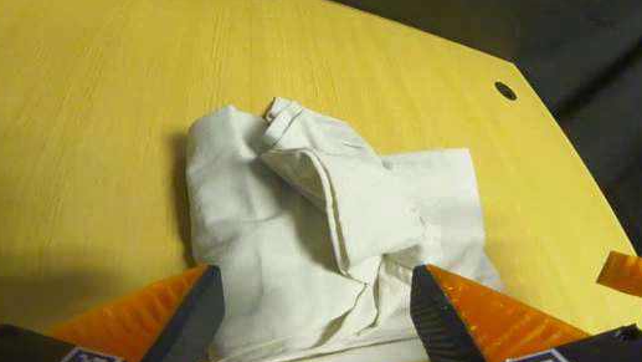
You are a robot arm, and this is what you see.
Estimate how far from the lens the surface at (451,195) is.
=> 40.2 centimeters.
Estimate how far from the lens the surface at (144,24) is.
=> 38.7 centimeters.
Estimate how far from the lens the surface at (118,193) is.
=> 27.2 centimeters.
Estimate how far from the lens the surface at (590,295) is.
=> 42.6 centimeters.
Estimate how far from the lens the surface at (164,169) is.
=> 30.1 centimeters.
Estimate how far from the lens the surface at (34,62) is.
=> 28.9 centimeters.
Please estimate how far the surface at (451,195) lies from the surface at (144,24).
=> 40.2 centimeters.
